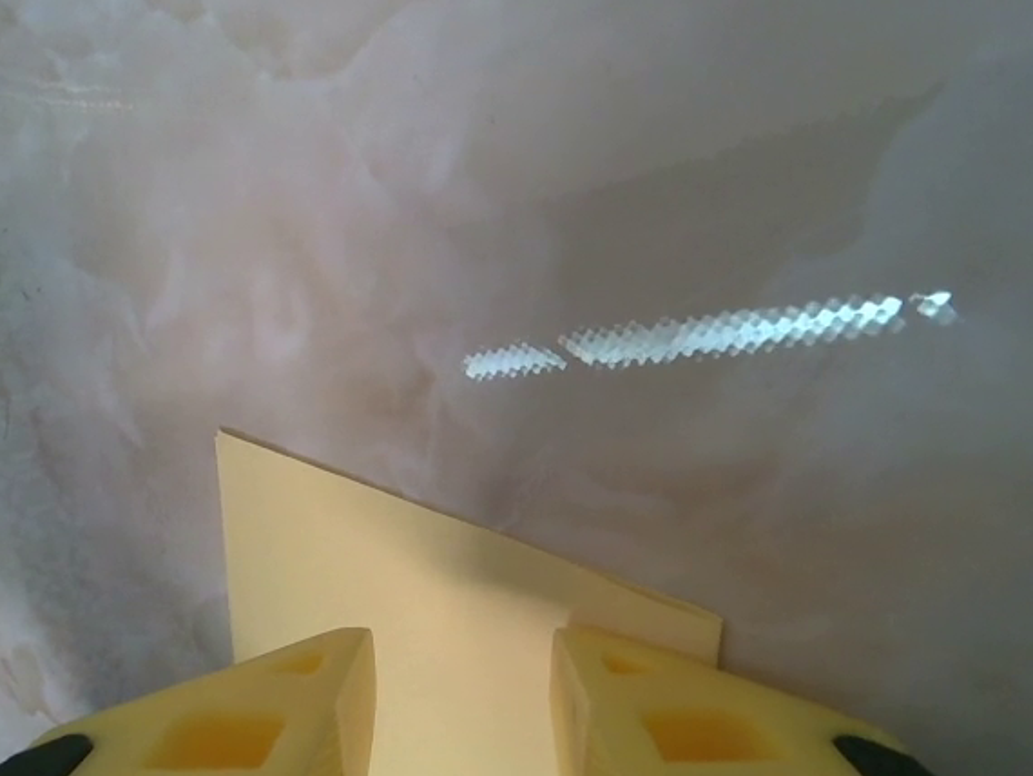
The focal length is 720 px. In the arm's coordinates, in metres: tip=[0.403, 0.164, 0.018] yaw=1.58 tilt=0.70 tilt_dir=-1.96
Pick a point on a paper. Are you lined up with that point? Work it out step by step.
Paper: at (424, 575)
Spot straight below the gripper: (495, 639)
Gap right in the image ≈ -0.012 m
Gap up in the image ≈ 0.006 m
Image right, in the arm's axes = (cos(yaw), sin(yaw)) = (cos(1.58), sin(1.58)) = (-0.009, 1.000)
Image up, in the arm's axes = (-sin(yaw), cos(yaw)) = (-1.000, -0.009)
Move = gap right × image right + gap up × image up = -0.012 × (-0.009, 1.000) + 0.006 × (-1.000, -0.009) = (-0.006, -0.012) m
New position = tip + move = (0.403, 0.164) + (-0.006, -0.012) = (0.397, 0.152) m
Length of the move = √((-0.006)² + (-0.012)²) = 0.013 m
Lined up (within 0.02 m)? 0.013 < 0.02, so yes
